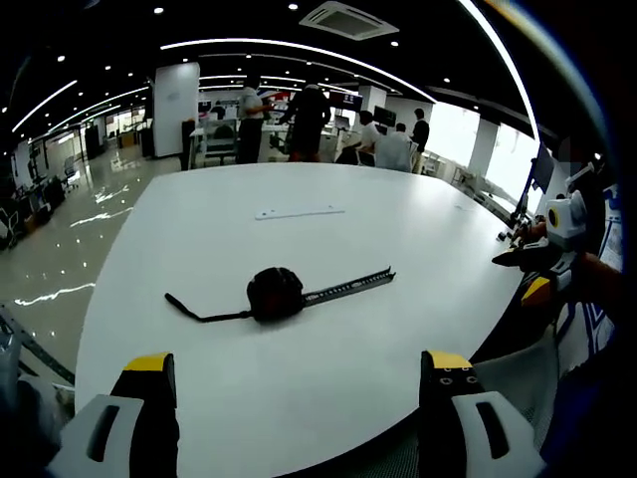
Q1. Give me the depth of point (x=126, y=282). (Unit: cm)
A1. 32.8

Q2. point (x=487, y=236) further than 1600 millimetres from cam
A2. No

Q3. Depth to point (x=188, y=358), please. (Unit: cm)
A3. 25.0

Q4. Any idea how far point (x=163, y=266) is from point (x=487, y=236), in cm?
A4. 121.3

